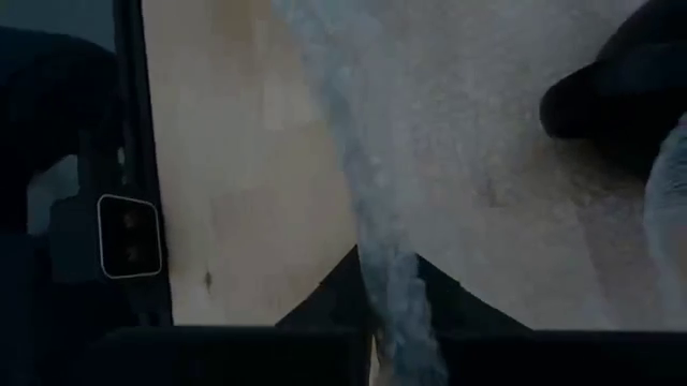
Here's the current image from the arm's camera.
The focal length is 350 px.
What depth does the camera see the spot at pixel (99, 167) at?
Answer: About 20.1 cm from the camera.
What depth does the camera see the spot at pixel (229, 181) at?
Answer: About 22.5 cm from the camera.
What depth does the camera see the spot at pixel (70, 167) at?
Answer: About 22.9 cm from the camera.
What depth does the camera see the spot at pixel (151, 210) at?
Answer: About 21.0 cm from the camera.
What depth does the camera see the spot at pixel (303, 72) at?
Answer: About 23.6 cm from the camera.
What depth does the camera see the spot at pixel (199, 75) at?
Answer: About 24.2 cm from the camera.
